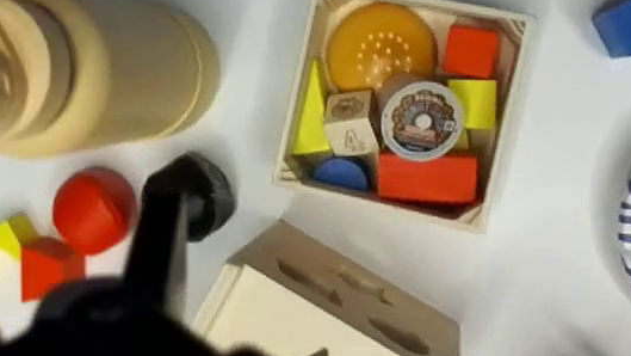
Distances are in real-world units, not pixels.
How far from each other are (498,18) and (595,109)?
0.087 m

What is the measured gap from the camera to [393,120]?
50.5cm

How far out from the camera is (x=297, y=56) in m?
0.560

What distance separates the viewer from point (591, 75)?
1.763ft

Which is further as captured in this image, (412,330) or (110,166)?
(110,166)

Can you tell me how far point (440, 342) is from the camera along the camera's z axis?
1.670 feet

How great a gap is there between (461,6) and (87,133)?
0.741 feet

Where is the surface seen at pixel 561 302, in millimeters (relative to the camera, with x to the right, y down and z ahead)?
(150, 76, 556)

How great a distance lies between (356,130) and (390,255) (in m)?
0.094

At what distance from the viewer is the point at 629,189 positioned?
1.727ft

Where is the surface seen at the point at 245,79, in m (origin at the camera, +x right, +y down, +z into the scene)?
(-0.046, -0.065, 0.566)

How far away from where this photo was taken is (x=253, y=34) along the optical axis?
1.844 ft

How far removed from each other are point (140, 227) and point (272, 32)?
1.417 feet

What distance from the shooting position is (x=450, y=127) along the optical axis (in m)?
0.505

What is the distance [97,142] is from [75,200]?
13.1cm

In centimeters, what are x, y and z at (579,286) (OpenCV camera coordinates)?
(16.0, 6.5, 55.3)

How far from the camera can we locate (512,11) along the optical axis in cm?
53.9

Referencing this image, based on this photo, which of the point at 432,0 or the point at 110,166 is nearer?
the point at 432,0

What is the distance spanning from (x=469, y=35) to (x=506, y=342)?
193 mm

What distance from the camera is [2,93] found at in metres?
0.350
